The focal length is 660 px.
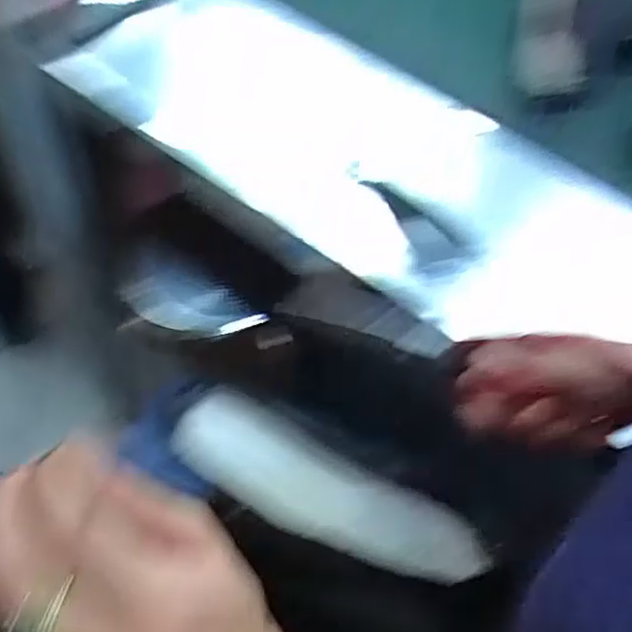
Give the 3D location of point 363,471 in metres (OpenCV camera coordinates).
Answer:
(0.028, 0.098, 0.420)

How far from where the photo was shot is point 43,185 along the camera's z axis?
101.1cm

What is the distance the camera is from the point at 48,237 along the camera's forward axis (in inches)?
44.42

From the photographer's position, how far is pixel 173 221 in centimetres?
105.8

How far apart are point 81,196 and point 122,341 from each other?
0.362 m

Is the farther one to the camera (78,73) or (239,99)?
(239,99)

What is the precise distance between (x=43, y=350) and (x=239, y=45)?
766 millimetres

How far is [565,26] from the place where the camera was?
915 millimetres

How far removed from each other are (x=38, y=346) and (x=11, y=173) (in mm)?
442

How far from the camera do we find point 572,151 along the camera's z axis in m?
0.854

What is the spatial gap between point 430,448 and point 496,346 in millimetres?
98

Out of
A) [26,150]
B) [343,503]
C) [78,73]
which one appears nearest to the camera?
[343,503]

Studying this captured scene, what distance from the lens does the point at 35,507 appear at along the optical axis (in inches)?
7.42

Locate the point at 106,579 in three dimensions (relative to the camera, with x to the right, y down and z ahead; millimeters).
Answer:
(-65, 82, 194)

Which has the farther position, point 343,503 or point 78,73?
point 78,73

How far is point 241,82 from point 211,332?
350 millimetres

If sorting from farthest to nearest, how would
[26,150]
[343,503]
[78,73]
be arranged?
1. [26,150]
2. [78,73]
3. [343,503]

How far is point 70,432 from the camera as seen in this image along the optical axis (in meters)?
1.436

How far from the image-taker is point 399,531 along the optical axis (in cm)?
40.8

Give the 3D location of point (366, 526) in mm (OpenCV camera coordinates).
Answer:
(29, 129, 407)

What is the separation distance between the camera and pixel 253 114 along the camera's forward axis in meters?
1.003

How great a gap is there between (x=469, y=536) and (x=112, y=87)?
64.9 centimetres
